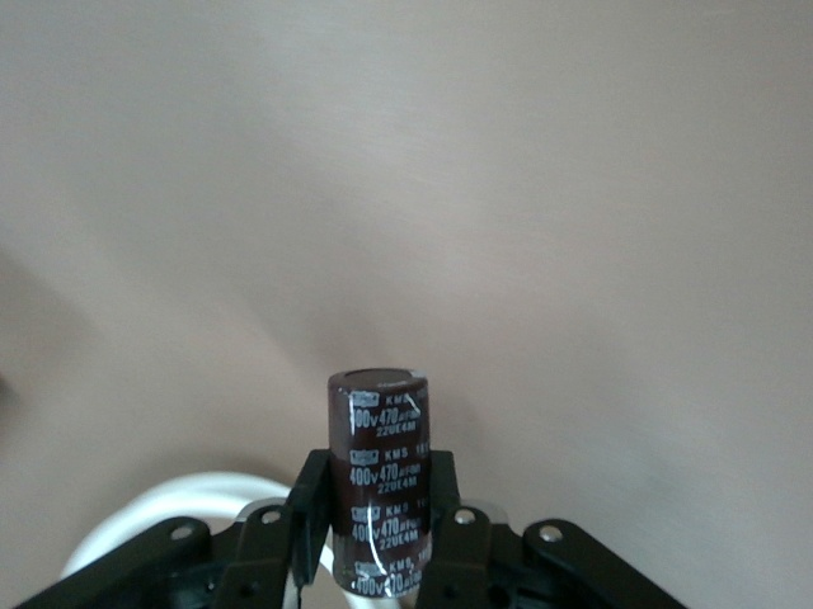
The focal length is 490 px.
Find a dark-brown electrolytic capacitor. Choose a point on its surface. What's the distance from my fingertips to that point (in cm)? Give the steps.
Where the fingertips would meet: at (379, 495), depth ≈ 16.4 cm
Dark-brown electrolytic capacitor: at (379, 438), depth ≈ 13.7 cm
Forward = object depth - fingertip depth = 13.7 - 16.4 = -2.7 cm
Right of the fingertips ≈ 0.2 cm
Down from the fingertips ≈ -2.7 cm
Total distance = √(forward² + right² + down²) = √((-2.7)² + 0.2² + (-2.7)²) = 3.8 cm
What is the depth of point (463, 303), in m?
0.222
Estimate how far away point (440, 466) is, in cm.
14.8
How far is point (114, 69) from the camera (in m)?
0.225
